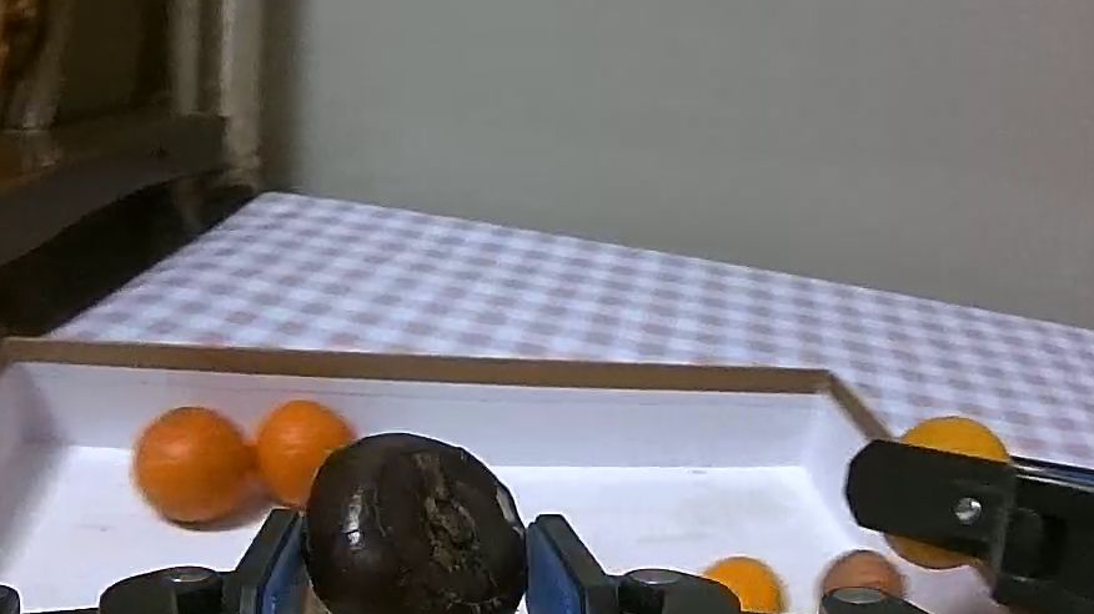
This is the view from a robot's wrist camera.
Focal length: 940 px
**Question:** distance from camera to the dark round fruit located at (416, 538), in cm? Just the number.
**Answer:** 14

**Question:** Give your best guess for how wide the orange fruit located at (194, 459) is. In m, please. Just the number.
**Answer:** 0.04

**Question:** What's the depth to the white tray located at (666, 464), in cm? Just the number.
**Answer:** 34

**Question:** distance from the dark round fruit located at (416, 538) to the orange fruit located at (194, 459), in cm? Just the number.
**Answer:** 17

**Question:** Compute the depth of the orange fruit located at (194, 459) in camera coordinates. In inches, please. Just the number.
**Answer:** 11

